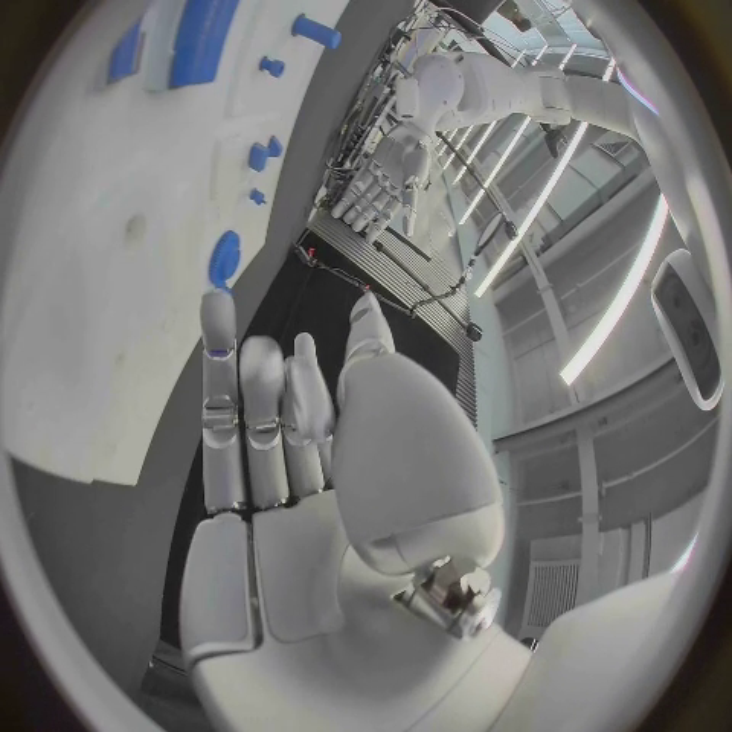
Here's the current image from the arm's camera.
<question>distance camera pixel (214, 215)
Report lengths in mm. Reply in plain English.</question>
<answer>Seen from the camera, pixel (214, 215) lies at a depth of 167 mm.</answer>
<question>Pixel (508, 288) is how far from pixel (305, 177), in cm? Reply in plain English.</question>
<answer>Taking depth into account, pixel (305, 177) and pixel (508, 288) are 343.9 cm apart.</answer>
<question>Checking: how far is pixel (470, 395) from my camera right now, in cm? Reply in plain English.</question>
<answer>The estimated depth of pixel (470, 395) from the camera is 171.5 cm.</answer>
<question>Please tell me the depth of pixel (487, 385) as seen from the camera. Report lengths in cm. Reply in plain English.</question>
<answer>The z-distance from the camera to pixel (487, 385) is 197.5 cm.</answer>
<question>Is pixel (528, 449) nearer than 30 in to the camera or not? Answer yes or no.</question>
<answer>No</answer>
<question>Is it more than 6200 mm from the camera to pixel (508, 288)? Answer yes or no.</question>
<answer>No</answer>
